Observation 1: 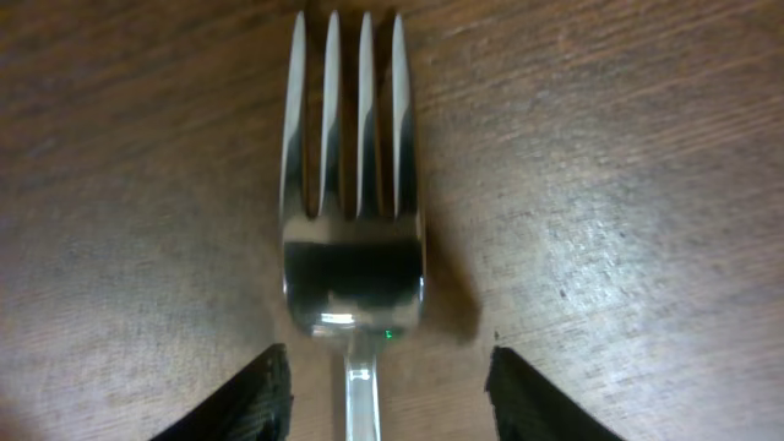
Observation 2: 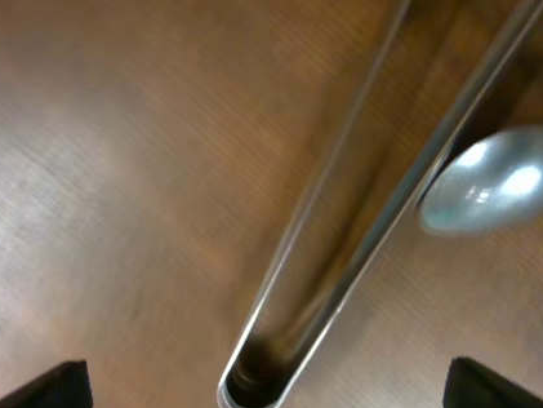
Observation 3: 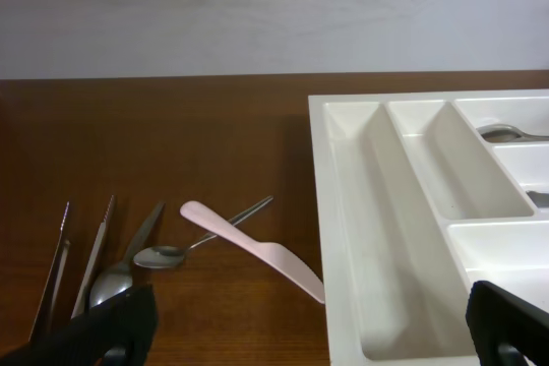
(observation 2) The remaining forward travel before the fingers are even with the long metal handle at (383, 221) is 5.2 cm.
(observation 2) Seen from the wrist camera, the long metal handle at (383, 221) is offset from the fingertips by 3.7 cm to the right.
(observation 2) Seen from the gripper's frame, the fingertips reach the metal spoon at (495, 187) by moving 6.3 cm to the right, 3.3 cm up and 3.7 cm forward.
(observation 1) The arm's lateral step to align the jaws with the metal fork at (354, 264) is 0.6 cm to the left.
